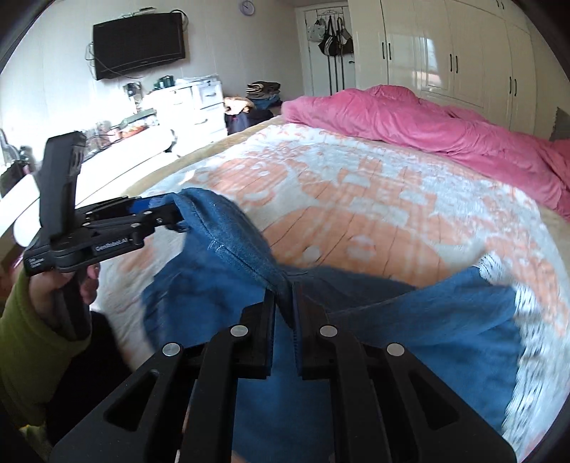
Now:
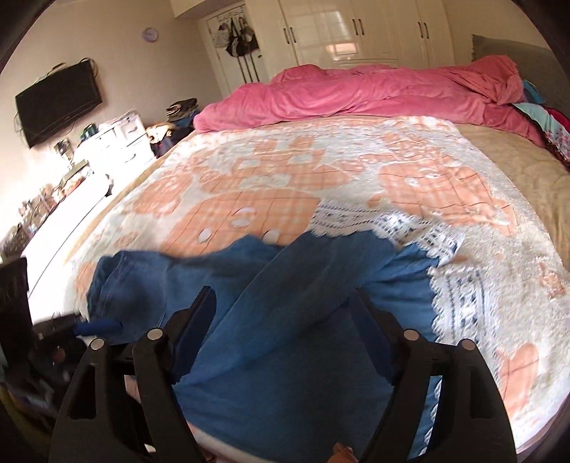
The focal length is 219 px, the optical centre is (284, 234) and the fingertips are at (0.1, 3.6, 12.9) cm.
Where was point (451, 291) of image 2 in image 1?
[526, 381]
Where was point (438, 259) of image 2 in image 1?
[524, 349]
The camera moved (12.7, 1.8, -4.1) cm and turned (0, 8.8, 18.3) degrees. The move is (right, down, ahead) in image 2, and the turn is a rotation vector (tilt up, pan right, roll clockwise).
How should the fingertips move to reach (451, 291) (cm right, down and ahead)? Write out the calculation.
Same point in image 1: (526, 381)
Lens distortion: too large to triangulate
Depth by eye ≈ 14.7 cm
Right of the camera ≈ 14.9 cm
Down from the camera ≈ 5.0 cm
From the fingertips = (right, down, depth) - fingertips = (14.9, 5.0, 14.7) - (0.1, 3.6, 12.9) = (14.8, 1.4, 1.8) cm
Is that point where the fingertips would close? no
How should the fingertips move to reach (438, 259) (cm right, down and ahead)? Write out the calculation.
Same point in image 1: (524, 349)
Lens distortion: too large to triangulate
Depth by eye ≈ 17.6 cm
Right of the camera ≈ 15.3 cm
Down from the camera ≈ 2.5 cm
From the fingertips = (right, down, depth) - fingertips = (15.3, 2.5, 17.6) - (0.1, 3.6, 12.9) = (15.2, -1.1, 4.7) cm
Is that point where the fingertips would close? no
